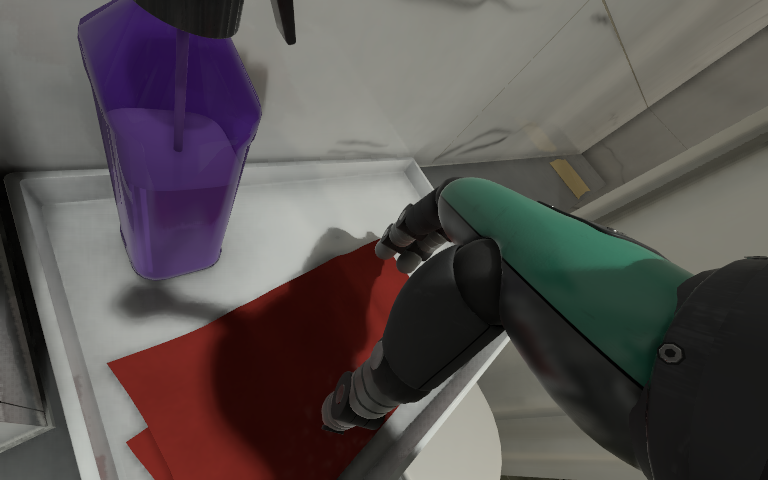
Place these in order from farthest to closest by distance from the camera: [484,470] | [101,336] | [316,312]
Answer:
[484,470] > [316,312] > [101,336]

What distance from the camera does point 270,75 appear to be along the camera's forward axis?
204 mm

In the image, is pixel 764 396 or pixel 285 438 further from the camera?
pixel 285 438

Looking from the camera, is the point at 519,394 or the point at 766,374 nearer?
the point at 766,374

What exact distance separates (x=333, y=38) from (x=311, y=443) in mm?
289

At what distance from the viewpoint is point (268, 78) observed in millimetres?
206

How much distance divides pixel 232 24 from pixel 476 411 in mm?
1034

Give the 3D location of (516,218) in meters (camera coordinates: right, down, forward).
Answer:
(0.044, -0.007, 0.094)

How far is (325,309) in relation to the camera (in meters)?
0.257

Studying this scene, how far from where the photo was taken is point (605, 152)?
54.79 inches

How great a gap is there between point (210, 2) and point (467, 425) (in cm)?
100.8

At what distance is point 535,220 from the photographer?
89 millimetres

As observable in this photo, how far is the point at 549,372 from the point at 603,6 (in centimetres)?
48.6

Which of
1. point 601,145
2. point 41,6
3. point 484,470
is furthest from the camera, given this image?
point 601,145

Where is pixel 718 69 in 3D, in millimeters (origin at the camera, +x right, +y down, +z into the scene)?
(1306, -666, 1102)

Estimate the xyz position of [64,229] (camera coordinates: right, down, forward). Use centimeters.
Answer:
(-21.5, -0.7, 19.0)

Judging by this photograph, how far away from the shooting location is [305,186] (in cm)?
32.5

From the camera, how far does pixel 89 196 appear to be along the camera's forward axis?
0.667 feet

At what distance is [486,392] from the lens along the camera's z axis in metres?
1.106

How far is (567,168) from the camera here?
111.4 cm

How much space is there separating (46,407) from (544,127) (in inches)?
34.00

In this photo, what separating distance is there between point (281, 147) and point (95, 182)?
13.8 centimetres

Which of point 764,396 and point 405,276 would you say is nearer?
point 764,396
